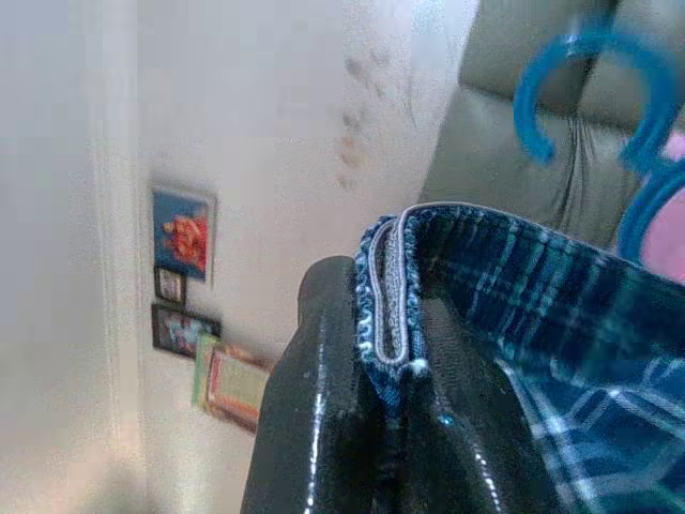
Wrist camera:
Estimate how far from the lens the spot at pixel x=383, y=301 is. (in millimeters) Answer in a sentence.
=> It's 70 millimetres away.
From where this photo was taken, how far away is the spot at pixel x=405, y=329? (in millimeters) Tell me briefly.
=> 65 millimetres from the camera.
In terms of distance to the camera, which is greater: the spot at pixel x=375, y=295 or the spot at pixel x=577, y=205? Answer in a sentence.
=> The spot at pixel x=577, y=205 is the farther one.
